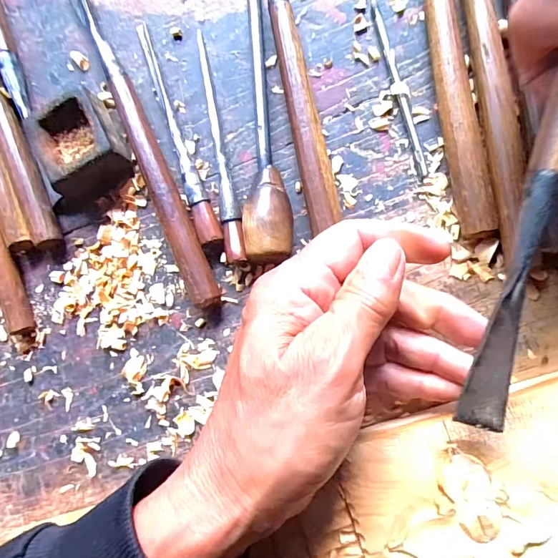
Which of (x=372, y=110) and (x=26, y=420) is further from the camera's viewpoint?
(x=26, y=420)

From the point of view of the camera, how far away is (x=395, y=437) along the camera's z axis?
205 mm

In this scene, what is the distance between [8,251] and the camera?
0.875 feet

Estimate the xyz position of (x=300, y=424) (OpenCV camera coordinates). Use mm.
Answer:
(7, 51, 147)

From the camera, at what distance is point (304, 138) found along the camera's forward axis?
9.11 inches

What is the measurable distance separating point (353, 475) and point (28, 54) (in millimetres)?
327

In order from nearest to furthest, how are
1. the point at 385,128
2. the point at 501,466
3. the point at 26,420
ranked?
1. the point at 501,466
2. the point at 385,128
3. the point at 26,420

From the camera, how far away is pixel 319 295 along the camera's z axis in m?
0.179

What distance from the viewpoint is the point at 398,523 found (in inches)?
7.91

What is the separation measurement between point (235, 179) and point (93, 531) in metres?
0.194

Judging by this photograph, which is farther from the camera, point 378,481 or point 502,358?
point 378,481

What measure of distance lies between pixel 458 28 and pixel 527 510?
0.244 metres

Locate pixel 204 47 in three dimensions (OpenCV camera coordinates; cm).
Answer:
(-4.7, -14.4, 26.0)

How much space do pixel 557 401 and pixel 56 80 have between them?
0.345 m

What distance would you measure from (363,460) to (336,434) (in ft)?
0.219

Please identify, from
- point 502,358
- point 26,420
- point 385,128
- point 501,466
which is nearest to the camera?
point 502,358

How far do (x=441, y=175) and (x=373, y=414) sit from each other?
13.9 cm

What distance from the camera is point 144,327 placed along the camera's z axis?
25.8 cm

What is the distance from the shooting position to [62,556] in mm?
177

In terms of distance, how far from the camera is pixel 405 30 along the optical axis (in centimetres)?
24.2

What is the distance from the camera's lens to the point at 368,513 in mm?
203

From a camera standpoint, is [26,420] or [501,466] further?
[26,420]

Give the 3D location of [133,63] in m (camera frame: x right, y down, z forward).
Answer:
(-0.093, -0.138, 0.268)
